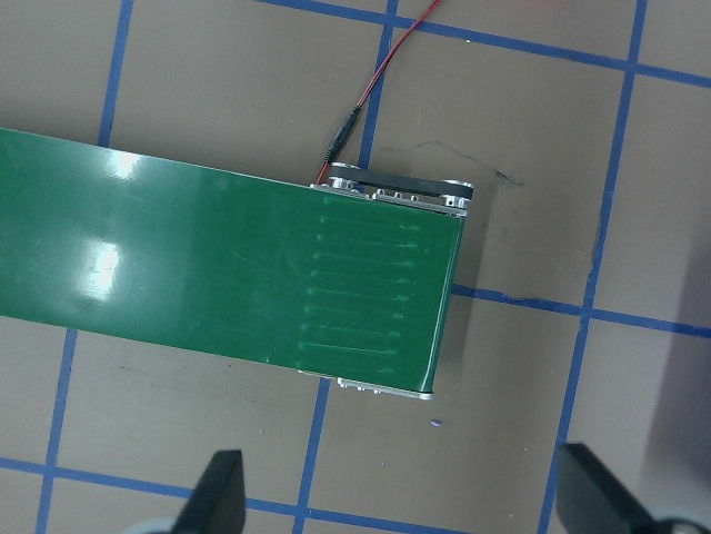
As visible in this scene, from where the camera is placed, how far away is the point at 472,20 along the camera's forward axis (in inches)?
19.18

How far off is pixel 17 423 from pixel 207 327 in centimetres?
23.8

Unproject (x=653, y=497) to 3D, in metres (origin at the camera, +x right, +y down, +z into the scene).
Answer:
(0.296, 0.233, 0.515)

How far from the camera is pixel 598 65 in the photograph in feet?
1.617

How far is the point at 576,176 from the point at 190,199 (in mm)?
358

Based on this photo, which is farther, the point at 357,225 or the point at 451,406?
the point at 451,406

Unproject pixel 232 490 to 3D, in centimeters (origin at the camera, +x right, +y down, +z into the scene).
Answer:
(-3.3, 5.8, 13.3)

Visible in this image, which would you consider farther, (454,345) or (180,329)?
(454,345)

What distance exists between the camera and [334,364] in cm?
42.6

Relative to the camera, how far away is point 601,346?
50.6 centimetres

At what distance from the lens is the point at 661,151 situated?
49.9 cm

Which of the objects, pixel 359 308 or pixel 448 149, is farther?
pixel 448 149

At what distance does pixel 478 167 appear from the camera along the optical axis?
49.4cm

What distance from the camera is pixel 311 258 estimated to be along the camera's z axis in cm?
42.2

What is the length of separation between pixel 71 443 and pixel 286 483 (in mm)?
210

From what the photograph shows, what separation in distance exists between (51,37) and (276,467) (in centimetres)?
45.9

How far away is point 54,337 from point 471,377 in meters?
0.402

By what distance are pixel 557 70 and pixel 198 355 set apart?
0.439 metres

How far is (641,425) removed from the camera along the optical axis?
51.1 centimetres

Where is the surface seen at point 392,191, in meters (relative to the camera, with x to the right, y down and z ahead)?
(0.028, -0.064, 0.441)

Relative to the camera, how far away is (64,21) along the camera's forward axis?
1.560 ft
